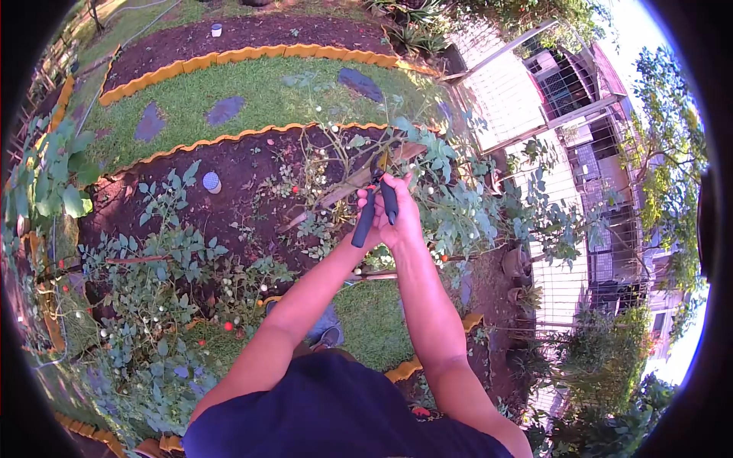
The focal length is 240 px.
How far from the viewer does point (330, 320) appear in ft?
4.738

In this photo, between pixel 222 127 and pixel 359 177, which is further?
pixel 222 127

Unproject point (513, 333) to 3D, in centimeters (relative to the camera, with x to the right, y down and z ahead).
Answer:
(204.5, 143.6, 234.8)

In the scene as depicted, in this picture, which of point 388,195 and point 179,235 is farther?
point 179,235

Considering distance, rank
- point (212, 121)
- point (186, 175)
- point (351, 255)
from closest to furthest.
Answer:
point (351, 255) < point (186, 175) < point (212, 121)

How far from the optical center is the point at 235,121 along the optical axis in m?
1.364

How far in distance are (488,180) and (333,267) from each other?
8.948 ft

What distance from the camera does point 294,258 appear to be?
1298mm

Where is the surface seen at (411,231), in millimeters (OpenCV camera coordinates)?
(84, 10, 364)

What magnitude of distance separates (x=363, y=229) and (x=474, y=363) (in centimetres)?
218.0

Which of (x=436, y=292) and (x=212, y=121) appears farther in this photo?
(x=212, y=121)

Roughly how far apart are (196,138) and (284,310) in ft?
4.932

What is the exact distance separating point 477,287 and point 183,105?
3140 millimetres

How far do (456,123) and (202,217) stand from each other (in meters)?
2.963

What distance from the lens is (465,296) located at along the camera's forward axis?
2.075 metres

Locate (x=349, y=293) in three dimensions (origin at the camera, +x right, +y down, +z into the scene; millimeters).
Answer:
(-56, 466, 1533)

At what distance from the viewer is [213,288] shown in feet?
3.600

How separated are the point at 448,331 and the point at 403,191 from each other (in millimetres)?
249

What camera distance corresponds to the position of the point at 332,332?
1.406 meters

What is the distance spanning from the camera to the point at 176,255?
0.604m

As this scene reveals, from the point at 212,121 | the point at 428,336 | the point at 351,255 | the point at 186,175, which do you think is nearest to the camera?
the point at 428,336

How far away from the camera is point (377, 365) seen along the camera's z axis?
1.522 metres

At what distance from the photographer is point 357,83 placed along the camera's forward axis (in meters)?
1.892
